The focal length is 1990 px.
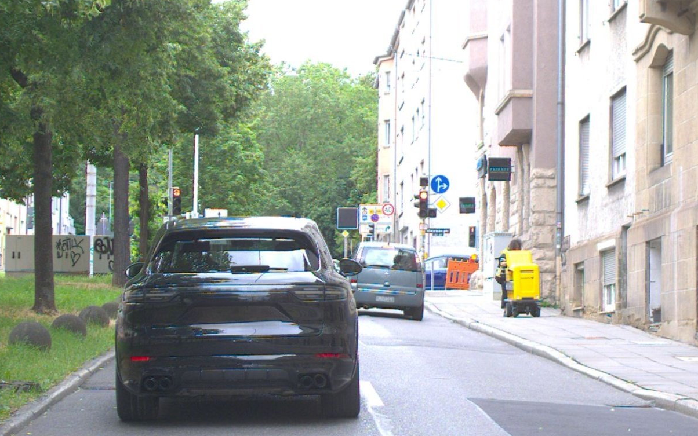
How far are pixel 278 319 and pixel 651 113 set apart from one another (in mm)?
21439

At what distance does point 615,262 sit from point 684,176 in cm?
650

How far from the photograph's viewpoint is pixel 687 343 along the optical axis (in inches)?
1182

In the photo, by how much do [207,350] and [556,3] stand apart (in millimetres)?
35386

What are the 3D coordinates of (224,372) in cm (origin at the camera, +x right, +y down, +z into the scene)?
(-95, 117, 1508)

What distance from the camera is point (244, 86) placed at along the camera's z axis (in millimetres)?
46760

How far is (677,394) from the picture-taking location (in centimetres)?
2032

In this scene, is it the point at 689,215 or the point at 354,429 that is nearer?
the point at 354,429

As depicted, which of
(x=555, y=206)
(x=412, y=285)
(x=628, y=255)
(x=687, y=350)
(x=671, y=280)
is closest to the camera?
(x=687, y=350)

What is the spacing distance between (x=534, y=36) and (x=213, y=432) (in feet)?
117

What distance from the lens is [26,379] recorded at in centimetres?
1804

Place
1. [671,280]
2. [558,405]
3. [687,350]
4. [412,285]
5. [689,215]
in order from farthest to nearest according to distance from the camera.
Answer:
[412,285] > [671,280] > [689,215] > [687,350] > [558,405]

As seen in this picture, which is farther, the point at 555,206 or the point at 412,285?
the point at 555,206

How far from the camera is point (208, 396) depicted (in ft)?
50.0

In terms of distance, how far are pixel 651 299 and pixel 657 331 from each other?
142cm

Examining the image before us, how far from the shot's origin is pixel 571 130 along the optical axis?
49066 millimetres

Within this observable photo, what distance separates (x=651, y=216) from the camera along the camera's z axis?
35352 millimetres

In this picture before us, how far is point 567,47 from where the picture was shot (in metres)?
49.2

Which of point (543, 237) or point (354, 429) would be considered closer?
point (354, 429)

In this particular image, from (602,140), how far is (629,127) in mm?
3675

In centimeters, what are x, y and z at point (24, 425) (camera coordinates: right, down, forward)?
(-250, 159, 1523)

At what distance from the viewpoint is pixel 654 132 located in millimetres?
35387

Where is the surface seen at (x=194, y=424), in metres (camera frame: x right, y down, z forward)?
(-1.25, 1.66, 16.07)
